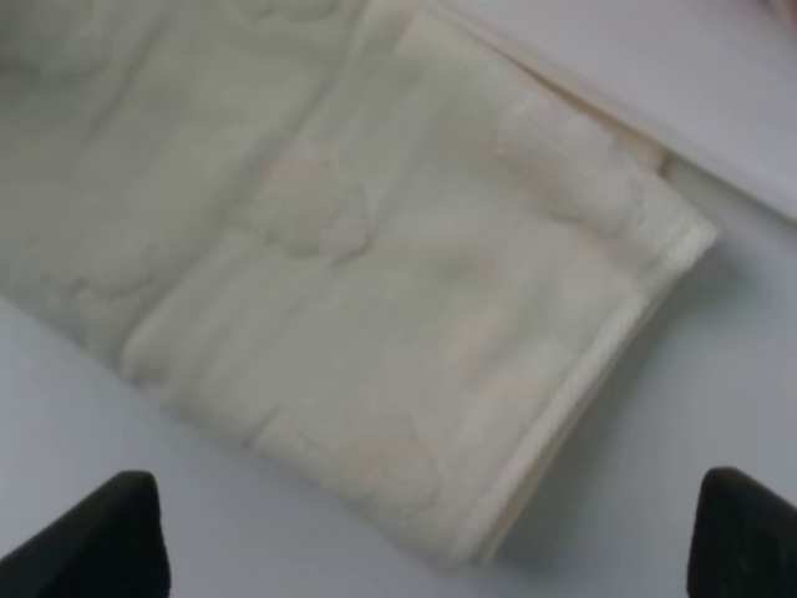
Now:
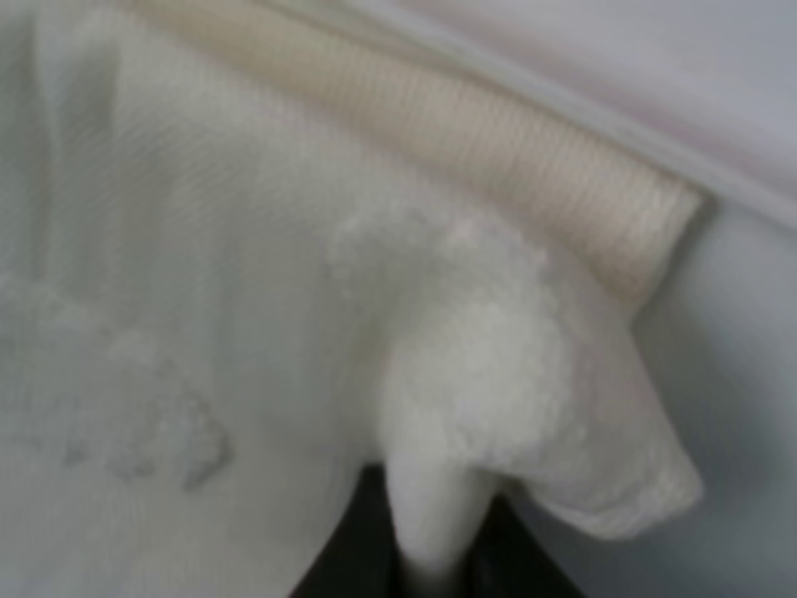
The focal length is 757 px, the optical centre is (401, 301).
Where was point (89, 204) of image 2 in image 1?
[311, 113]
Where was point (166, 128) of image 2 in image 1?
[367, 72]
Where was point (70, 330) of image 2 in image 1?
[281, 185]
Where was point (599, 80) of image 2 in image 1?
[578, 71]
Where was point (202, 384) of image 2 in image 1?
[354, 220]
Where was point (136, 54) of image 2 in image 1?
[356, 36]
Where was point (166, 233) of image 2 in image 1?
[353, 129]
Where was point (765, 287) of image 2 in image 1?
[651, 176]
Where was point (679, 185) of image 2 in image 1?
[613, 122]
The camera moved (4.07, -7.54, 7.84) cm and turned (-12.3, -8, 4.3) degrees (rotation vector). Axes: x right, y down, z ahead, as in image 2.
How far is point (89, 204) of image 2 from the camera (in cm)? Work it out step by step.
Same point in image 1: (311, 113)
Lens distortion: small
Corrected for the turn = (311, 113) rotated by (12.3, 8, -4.3) degrees = (393, -66)
Shift in x = 393 - 89 = 304 px
Pixels from centre = 393 - 401 = -8 px
Depth = (focal length · move right - pixels from centre · move ahead) / shift = (757 · 4.07 - (-8) · 7.84) / 304 = (3080.99 - (-62.72)) / 304 = 3143.71 / 304 = 10.3 cm
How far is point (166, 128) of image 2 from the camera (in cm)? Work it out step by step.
Same point in image 1: (367, 72)
Lens distortion: small
Corrected for the turn = (367, 72) rotated by (12.3, 8, -4.3) degrees = (450, -122)
Shift in x = 450 - 166 = 284 px
Pixels from centre = 450 - 401 = 49 px
Depth = (focal length · move right - pixels from centre · move ahead) / shift = (757 · 4.07 - 49 · 7.84) / 284 = (3080.99 - 384.16) / 284 = 2696.83 / 284 = 9.5 cm
